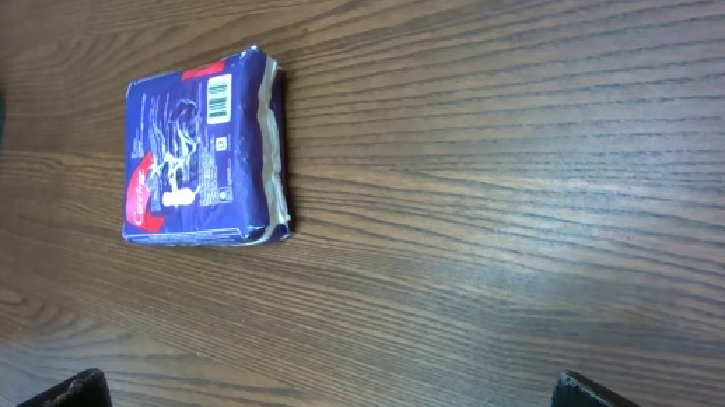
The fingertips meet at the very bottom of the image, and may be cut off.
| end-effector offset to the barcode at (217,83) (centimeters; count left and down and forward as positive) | [7.5, -3.4, 24.4] |
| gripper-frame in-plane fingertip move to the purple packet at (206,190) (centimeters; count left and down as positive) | [8.2, 3.2] |
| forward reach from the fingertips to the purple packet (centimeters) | 21.4 |
